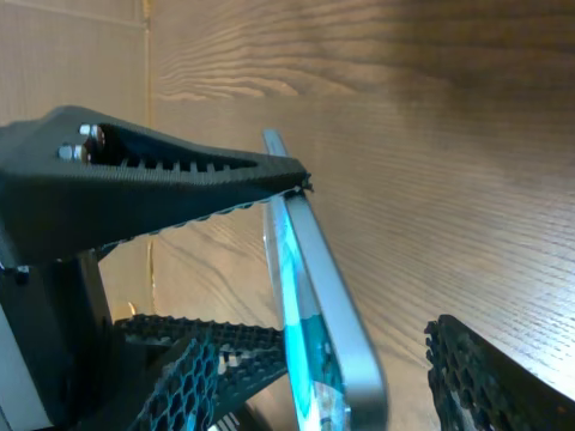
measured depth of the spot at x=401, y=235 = 10.3in
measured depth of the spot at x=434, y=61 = 9.0in
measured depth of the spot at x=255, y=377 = 5.7in
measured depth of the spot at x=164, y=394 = 2.9in
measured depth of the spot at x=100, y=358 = 6.0in
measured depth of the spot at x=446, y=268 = 9.2in
